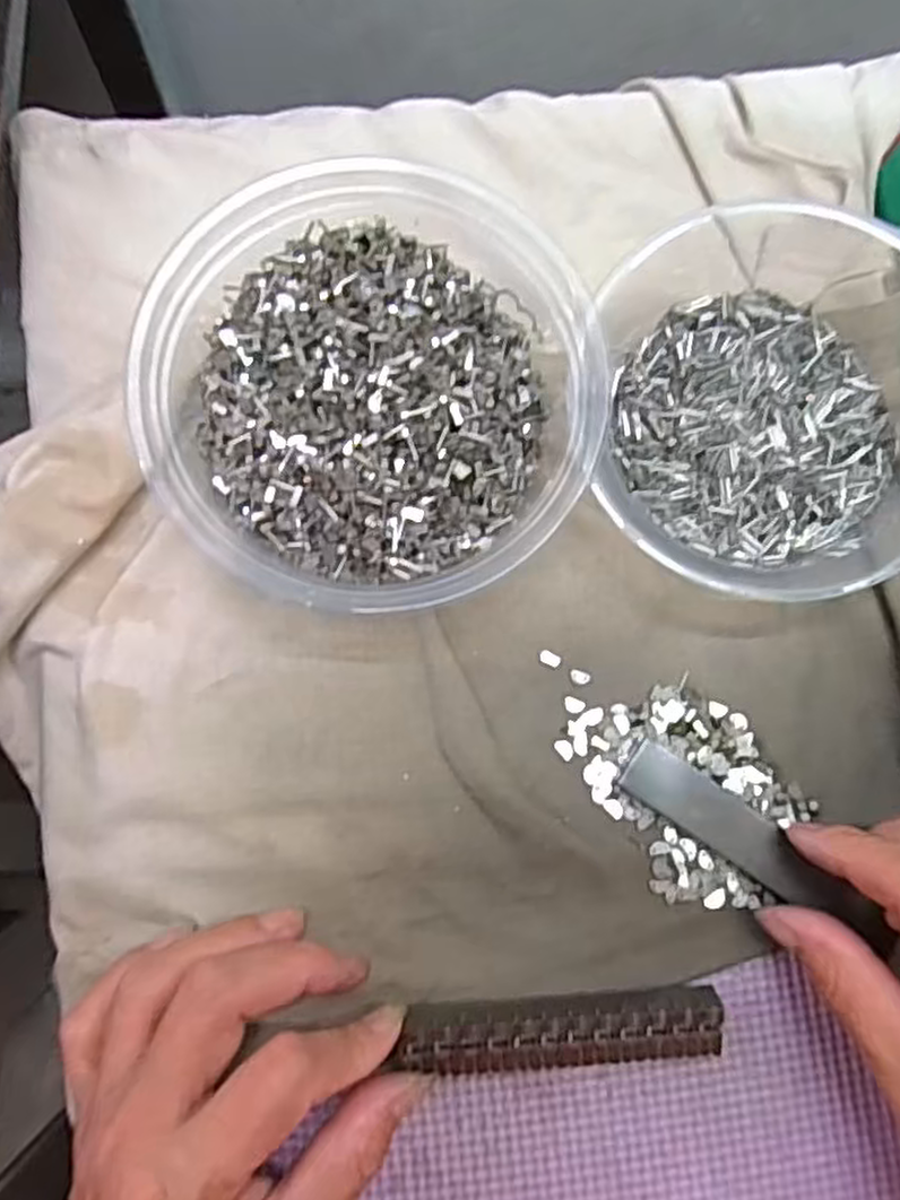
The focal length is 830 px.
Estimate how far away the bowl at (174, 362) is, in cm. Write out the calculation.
Endpoints: (124, 383), (608, 383)
Actual size: about 15.0 cm
Size in pixels = 608 - 124 = 484 px
Depth = focal length * actual size / size in pixels = 830 * 15.0 / 484 = 25.7 cm
